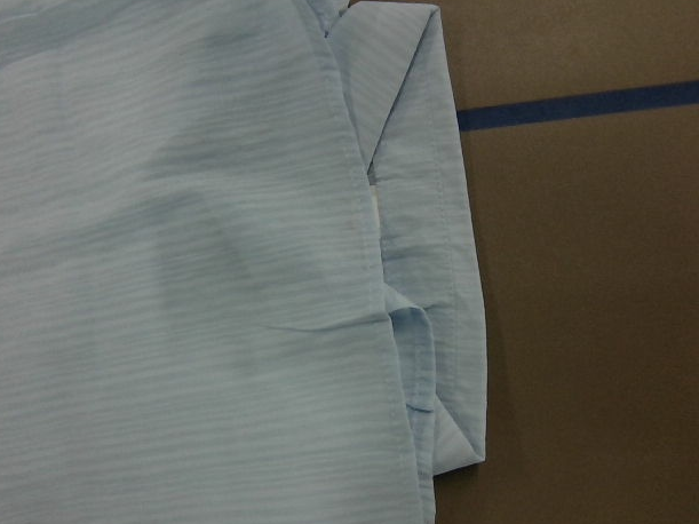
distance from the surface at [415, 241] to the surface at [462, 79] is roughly 7.6 cm
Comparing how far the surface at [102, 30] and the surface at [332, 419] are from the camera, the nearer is the surface at [332, 419].
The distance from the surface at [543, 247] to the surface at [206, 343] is 16.0 cm.
